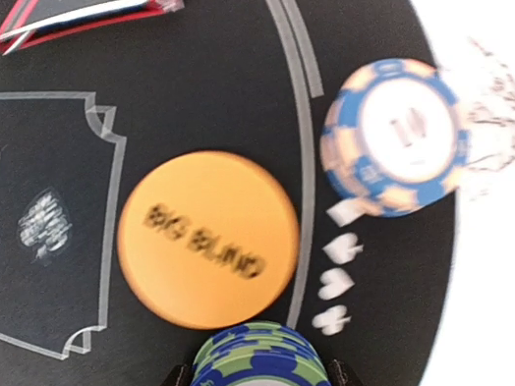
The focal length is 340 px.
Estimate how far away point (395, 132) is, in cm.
7.9
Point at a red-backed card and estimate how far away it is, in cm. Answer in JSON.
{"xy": [58, 6], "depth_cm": 8.9}
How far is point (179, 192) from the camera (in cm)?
9.2
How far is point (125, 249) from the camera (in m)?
0.091
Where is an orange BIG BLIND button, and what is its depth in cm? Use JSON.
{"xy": [208, 229], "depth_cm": 9.2}
